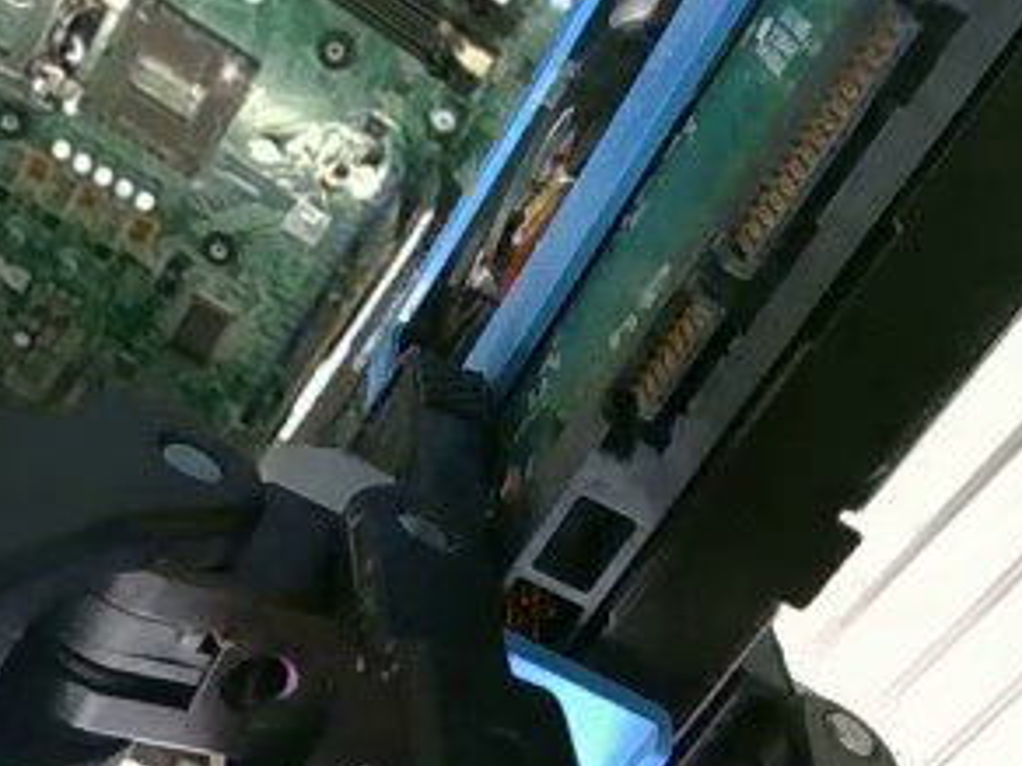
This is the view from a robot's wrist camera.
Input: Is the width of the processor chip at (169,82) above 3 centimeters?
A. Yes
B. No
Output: A.
